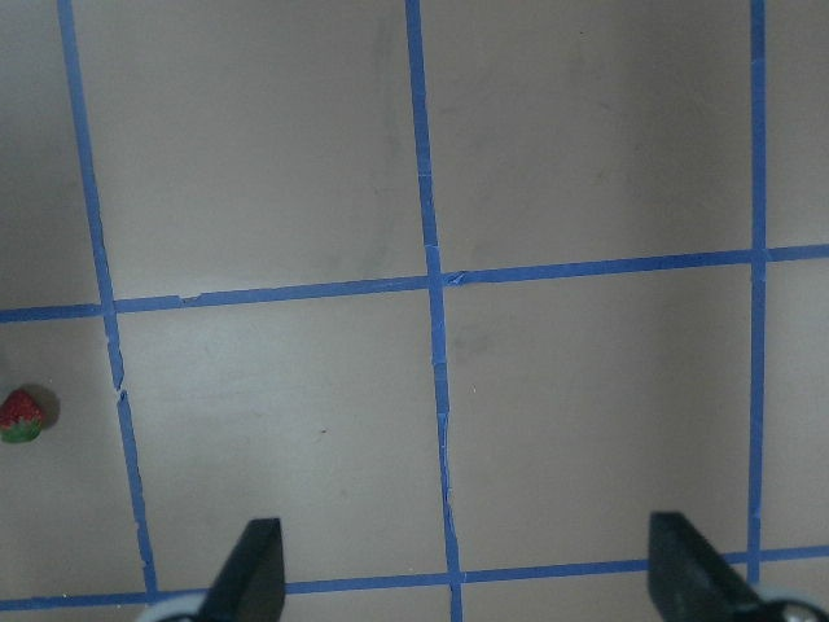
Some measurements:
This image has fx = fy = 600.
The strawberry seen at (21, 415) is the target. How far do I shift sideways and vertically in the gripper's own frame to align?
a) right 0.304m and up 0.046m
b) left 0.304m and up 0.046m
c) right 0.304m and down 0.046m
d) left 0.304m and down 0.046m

d) left 0.304m and down 0.046m

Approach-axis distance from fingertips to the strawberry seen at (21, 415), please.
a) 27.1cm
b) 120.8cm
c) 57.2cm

a) 27.1cm

